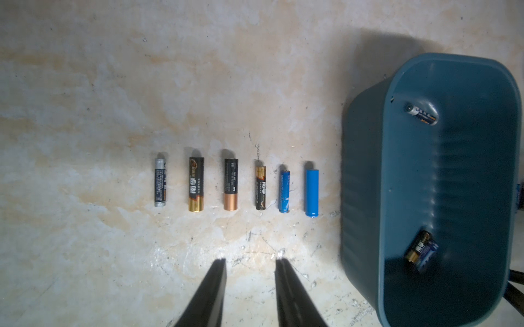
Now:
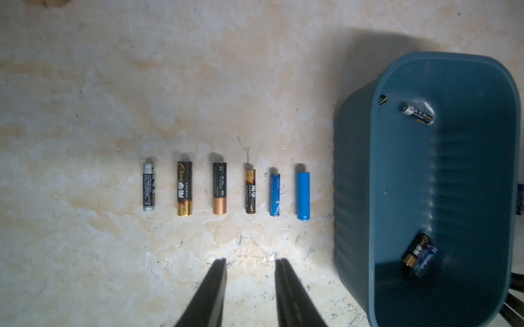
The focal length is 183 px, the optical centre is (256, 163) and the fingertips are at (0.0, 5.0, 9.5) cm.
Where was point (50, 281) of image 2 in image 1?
[58, 277]
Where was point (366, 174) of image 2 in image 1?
[378, 171]
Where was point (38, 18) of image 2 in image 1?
[50, 8]
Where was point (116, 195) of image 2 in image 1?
[127, 190]
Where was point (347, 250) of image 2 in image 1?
[355, 246]
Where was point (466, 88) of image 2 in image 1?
[470, 89]
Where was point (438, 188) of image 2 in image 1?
[440, 187]
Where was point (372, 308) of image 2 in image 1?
[381, 302]
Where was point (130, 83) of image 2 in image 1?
[143, 77]
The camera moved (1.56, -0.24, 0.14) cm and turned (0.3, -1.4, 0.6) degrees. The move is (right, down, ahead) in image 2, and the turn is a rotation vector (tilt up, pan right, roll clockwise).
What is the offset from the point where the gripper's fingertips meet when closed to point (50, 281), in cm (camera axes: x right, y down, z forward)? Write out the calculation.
Match in image 1: (58, 277)
Lens distortion: small
With the camera's turn undone = (58, 277) rotated by (-0.3, 1.4, -0.6) degrees = (68, 277)
Shift in x = 68 - 50 = 18 px
Pixels from centre = 68 - 256 = -188 px
Depth = (focal length * move right - pixels from centre * move ahead) / shift = (183 * 1.56 - (-188) * 0.14) / 18 = (285.48 - (-26.32)) / 18 = 311.8 / 18 = 17.3 cm
Right of the camera ~ -19.6 cm
Down from the camera ~ 10.5 cm
From the fingertips = (right, down, depth) - fingertips = (-19.6, 10.5, 17.3) - (0.0, 5.0, 9.5) = (-19.6, 5.5, 7.8) cm
If I closed now, would that point be between the fingertips? no
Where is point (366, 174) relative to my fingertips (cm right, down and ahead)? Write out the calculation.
Match in image 1: (378, 171)
Lens distortion: small
With the camera's turn undone = (378, 171) rotated by (-0.3, 1.4, -0.6) degrees = (385, 171)
Shift in x = 385 - 366 = 19 px
Pixels from centre = 385 - 256 = 129 px
Depth = (focal length * move right - pixels from centre * move ahead) / shift = (183 * 1.56 - 129 * 0.14) / 19 = (285.48 - 18.06) / 19 = 267.42 / 19 = 14.1 cm
Right of the camera = (x - centre x) * depth / focal length = (366 - 256) * 14.1 / 183 = 8.5 cm
Down from the camera = (y - centre y) * depth / focal length = (174 - 163) * 14.1 / 183 = 0.8 cm
From the fingertips = (right, down, depth) - fingertips = (8.5, 0.8, 14.1) - (0.0, 5.0, 9.5) = (8.5, -4.2, 4.6) cm
If I closed now, would that point be between the fingertips? no
